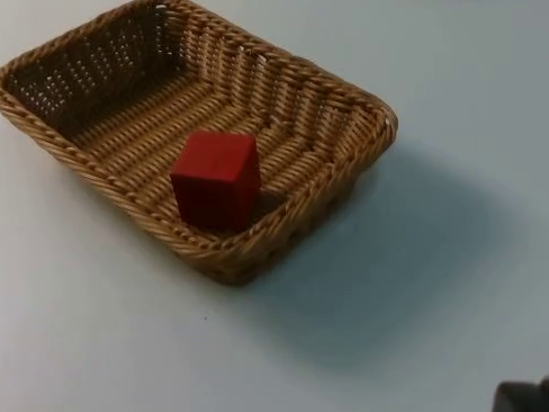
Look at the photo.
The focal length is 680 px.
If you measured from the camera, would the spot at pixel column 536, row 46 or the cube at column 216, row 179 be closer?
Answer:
the cube at column 216, row 179
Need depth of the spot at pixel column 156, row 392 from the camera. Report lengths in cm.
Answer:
42.9 cm
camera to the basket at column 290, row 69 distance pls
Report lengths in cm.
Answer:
55.8 cm
